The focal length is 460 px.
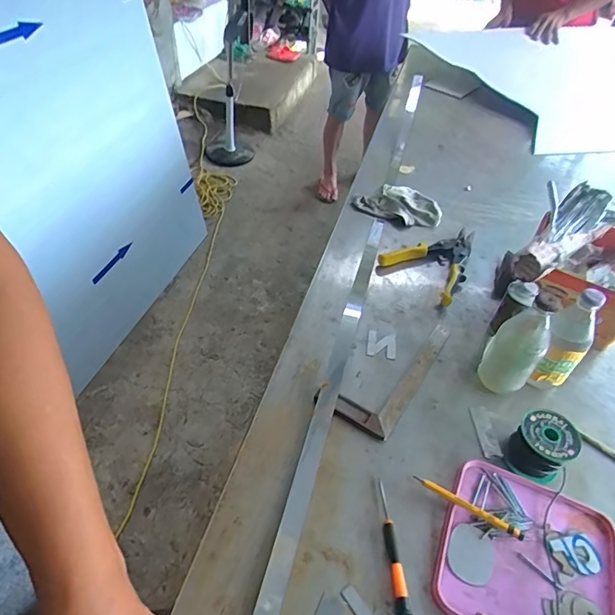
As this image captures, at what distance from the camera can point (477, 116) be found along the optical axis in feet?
4.336

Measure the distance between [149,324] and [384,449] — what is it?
1341mm

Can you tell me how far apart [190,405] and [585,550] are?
1200 millimetres

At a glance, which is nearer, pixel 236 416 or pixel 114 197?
pixel 236 416

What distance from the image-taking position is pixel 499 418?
64.8 centimetres

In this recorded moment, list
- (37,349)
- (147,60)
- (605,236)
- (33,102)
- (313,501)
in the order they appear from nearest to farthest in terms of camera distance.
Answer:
(37,349)
(313,501)
(605,236)
(147,60)
(33,102)

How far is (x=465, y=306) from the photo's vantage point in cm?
81.3

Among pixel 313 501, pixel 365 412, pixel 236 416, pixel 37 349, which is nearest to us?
pixel 37 349

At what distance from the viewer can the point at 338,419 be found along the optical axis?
2.052ft

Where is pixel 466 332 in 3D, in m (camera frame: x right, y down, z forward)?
(0.267, 0.042, 0.765)

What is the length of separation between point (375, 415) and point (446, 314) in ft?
0.849

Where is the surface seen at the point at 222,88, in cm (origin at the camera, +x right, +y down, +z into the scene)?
(-49.5, -127.1, 264.6)

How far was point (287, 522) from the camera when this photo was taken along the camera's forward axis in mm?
522

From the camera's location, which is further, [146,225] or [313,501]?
[146,225]

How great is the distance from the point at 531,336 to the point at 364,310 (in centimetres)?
27.6

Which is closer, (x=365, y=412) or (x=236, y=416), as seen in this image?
(x=365, y=412)

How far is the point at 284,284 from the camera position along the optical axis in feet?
6.274

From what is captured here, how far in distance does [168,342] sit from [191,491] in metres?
0.574

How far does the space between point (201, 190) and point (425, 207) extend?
63.46 inches

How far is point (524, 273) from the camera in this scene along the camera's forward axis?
0.642 metres

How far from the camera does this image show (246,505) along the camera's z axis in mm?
538

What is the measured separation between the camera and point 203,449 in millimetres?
1379

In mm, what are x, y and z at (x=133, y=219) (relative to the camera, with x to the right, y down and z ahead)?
(-783, -397, 2051)
